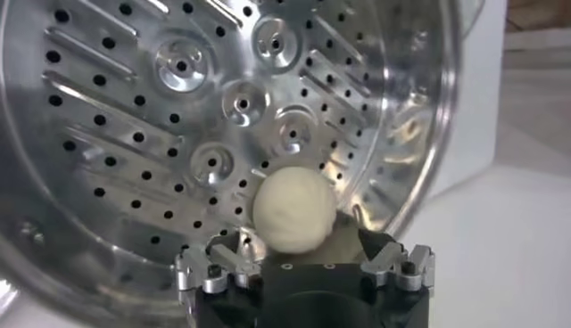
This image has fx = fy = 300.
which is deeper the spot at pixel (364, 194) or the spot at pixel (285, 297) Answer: The spot at pixel (364, 194).
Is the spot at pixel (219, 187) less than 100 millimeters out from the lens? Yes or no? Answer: No.
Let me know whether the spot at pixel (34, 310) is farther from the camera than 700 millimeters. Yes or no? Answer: No.
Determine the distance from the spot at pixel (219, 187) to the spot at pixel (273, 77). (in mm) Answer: 98 millimeters.
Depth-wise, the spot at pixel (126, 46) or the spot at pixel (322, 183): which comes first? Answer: The spot at pixel (126, 46).
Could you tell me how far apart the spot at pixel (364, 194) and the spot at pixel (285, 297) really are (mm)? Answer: 168 millimeters.
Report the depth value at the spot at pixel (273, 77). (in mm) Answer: 232 millimeters.
